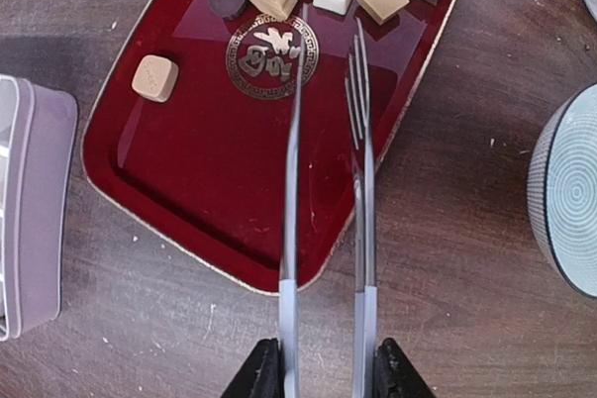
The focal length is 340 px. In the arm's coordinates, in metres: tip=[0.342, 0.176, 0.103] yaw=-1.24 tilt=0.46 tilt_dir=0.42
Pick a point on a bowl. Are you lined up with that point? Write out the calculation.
Bowl: pixel (581, 165)
Spot straight below the gripper: (333, 277)
Error right in the image ≈ 0.156 m
Error up in the image ≈ 0.060 m
Image right, in the arm's axes = (cos(yaw), sin(yaw)) = (cos(-1.24), sin(-1.24)) = (0.325, -0.946)
Image up, in the arm's axes = (-sin(yaw), cos(yaw)) = (0.946, 0.325)
Move = error right × image right + error up × image up = 0.156 × (0.325, -0.946) + 0.060 × (0.946, 0.325) = (0.107, -0.128) m
Target = tip + move = (0.342, 0.176) + (0.107, -0.128) = (0.449, 0.048) m
Distance to move = √(0.107² + (-0.128)²) = 0.167 m
Lined up (within 0.02 m)? 0.167 ≥ 0.02, so no
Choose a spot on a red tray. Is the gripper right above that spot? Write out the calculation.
Red tray: pixel (192, 163)
Spot straight below the gripper: (333, 277)
Error right in the image ≈ -0.081 m
Error up in the image ≈ 0.066 m
Image right, in the arm's axes = (cos(yaw), sin(yaw)) = (cos(-1.24), sin(-1.24)) = (0.325, -0.946)
Image up, in the arm's axes = (-sin(yaw), cos(yaw)) = (0.946, 0.325)
Move = error right × image right + error up × image up = -0.081 × (0.325, -0.946) + 0.066 × (0.946, 0.325) = (0.036, 0.098) m
Target = tip + move = (0.342, 0.176) + (0.036, 0.098) = (0.378, 0.274) m
Distance to move = √(0.036² + 0.098²) = 0.104 m
Lined up (within 0.02 m)? 0.104 ≥ 0.02, so no
